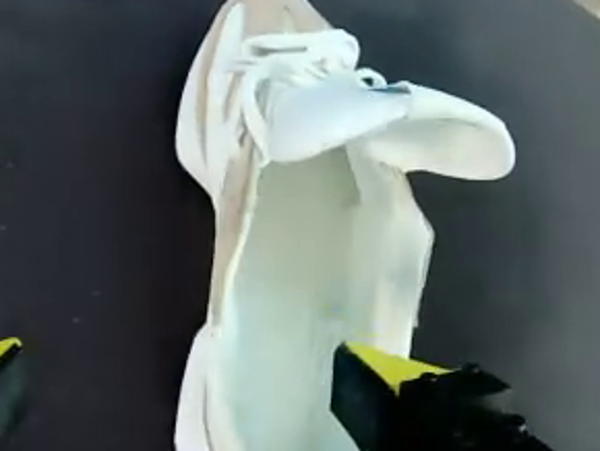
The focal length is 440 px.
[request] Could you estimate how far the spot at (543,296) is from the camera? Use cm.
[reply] 33.5 cm.
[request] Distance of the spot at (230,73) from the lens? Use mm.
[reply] 193 mm.
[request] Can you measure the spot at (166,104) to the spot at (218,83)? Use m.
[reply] 0.071 m.
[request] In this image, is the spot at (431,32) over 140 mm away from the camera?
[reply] Yes.
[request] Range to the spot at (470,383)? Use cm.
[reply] 8.0 cm.
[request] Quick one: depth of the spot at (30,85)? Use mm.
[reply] 225 mm.
